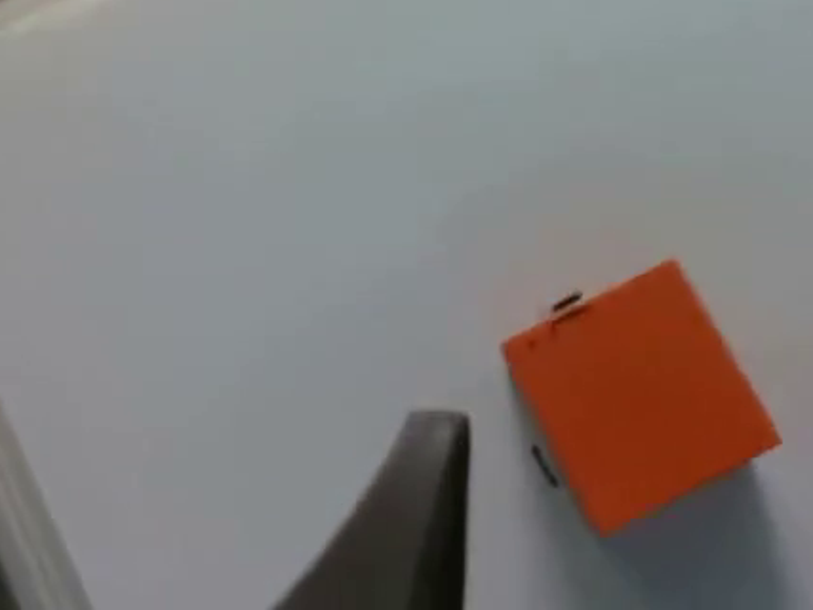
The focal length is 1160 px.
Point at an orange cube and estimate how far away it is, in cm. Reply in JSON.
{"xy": [633, 386], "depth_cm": 27.1}
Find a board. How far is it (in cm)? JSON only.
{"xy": [244, 199], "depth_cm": 34.8}
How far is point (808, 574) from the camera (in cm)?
30.6
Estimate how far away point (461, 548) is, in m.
0.101
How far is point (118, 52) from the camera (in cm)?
36.9
